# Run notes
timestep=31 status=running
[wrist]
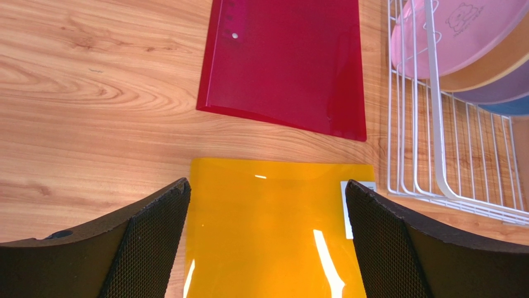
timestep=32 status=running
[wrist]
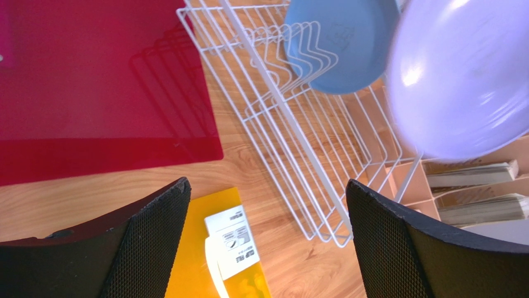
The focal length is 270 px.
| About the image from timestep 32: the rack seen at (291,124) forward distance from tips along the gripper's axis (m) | 0.133 |
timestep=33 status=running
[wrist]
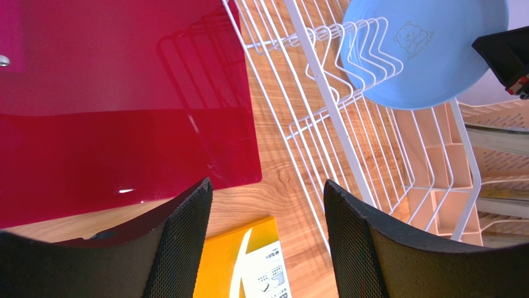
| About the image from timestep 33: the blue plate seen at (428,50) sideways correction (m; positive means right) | 0.221 |
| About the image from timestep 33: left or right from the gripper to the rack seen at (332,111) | right |
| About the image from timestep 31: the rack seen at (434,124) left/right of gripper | right |
